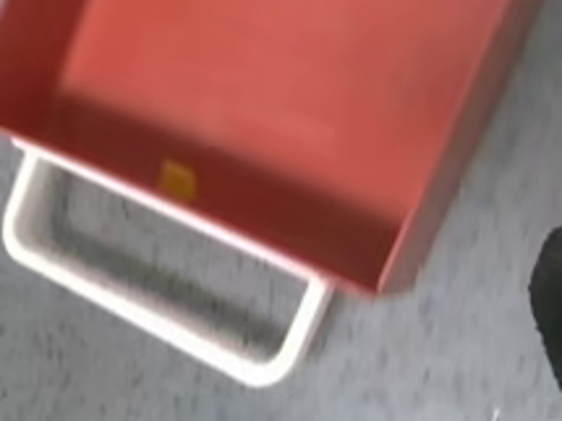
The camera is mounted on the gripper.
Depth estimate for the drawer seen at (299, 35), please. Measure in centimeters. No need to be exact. Estimated at 37 cm.
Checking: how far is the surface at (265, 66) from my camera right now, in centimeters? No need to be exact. The surface at (265, 66) sits about 38 cm away.
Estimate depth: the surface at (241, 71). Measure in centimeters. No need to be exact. It's 38 cm away.
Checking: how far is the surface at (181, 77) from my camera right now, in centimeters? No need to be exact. The depth is 39 cm.
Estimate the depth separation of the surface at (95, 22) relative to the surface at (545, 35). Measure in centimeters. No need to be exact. Around 6 cm deeper.
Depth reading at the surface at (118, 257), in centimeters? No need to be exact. Roughly 39 cm.
